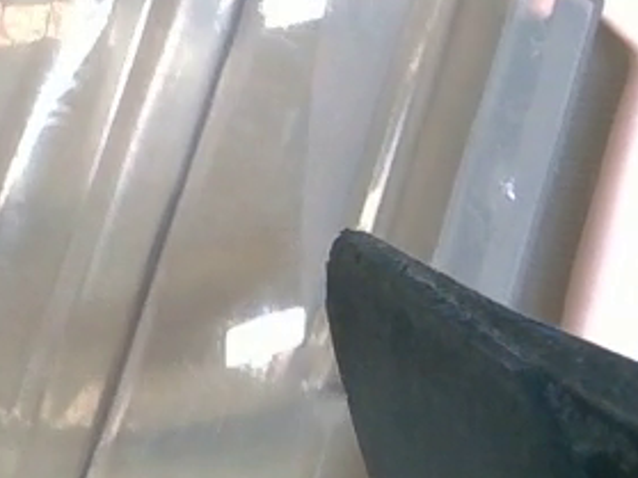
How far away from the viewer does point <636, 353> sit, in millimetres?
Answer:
I'd estimate 213 mm.
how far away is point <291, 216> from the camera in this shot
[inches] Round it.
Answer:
It's about 6 in away.
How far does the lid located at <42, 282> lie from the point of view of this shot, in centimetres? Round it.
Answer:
13 cm, roughly.
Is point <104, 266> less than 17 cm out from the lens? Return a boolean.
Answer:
True
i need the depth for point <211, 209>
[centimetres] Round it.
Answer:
About 15 cm.
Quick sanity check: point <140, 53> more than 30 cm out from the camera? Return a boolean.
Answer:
False
